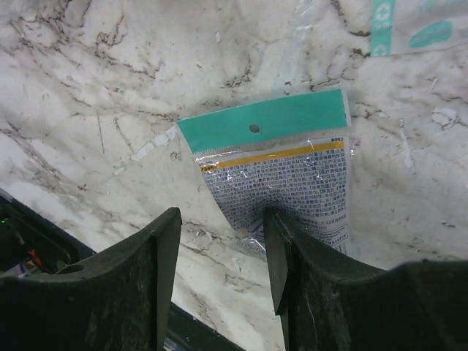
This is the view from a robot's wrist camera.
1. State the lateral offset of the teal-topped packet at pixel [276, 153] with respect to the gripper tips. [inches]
1.0 in to the right
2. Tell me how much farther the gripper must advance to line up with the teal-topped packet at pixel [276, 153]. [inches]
0.5 in
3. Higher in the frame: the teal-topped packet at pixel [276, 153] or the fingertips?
the teal-topped packet at pixel [276, 153]
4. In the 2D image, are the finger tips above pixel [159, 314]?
yes
